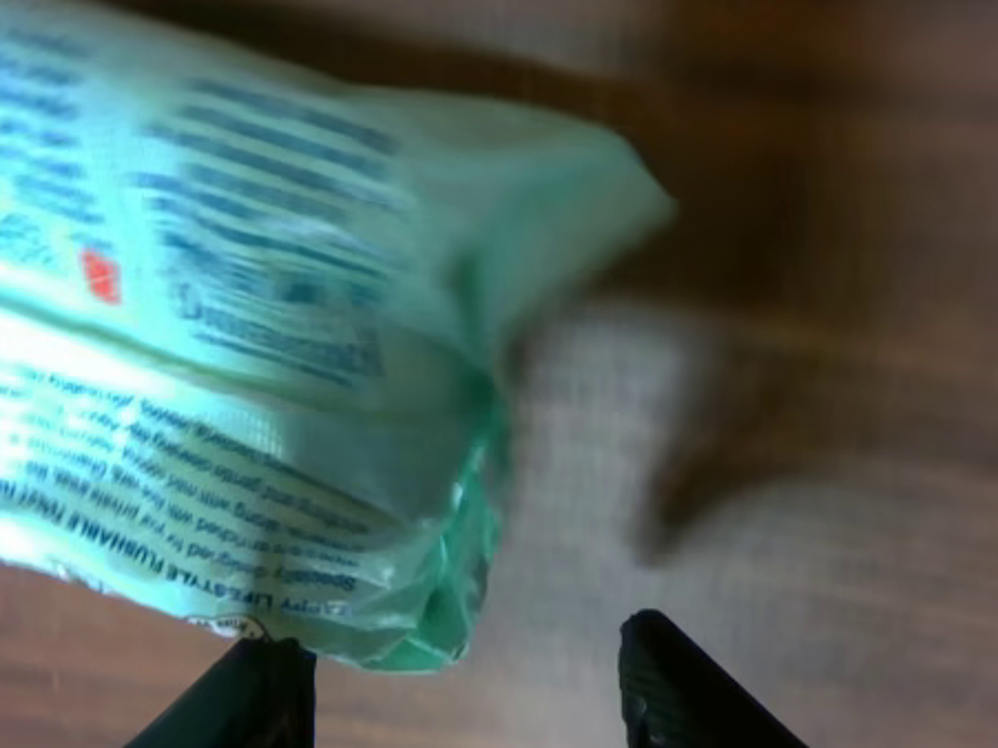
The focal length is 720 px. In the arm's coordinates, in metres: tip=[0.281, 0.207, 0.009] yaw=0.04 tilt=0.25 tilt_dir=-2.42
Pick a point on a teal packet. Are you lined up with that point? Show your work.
Teal packet: pixel (175, 264)
Where the gripper would land: (506, 557)
Error right in the picture ~ -0.034 m
Error up in the picture ~ 0.050 m
Picture right, in the arm's axes = (cos(yaw), sin(yaw)) = (cos(0.04), sin(0.04)) = (0.999, 0.040)
Picture up, in the arm's axes = (-sin(yaw), cos(yaw)) = (-0.040, 0.999)
Move = error right * picture right + error up * picture up = -0.034 * (0.999, 0.040) + 0.050 * (-0.040, 0.999) = (-0.036, 0.049) m
New position = tip + move = (0.281, 0.207) + (-0.036, 0.049) = (0.245, 0.256) m
Distance to move = sqrt((-0.036)**2 + 0.049**2) = 0.061 m
Lined up (within 0.02 m)? 0.061 >= 0.02, so no
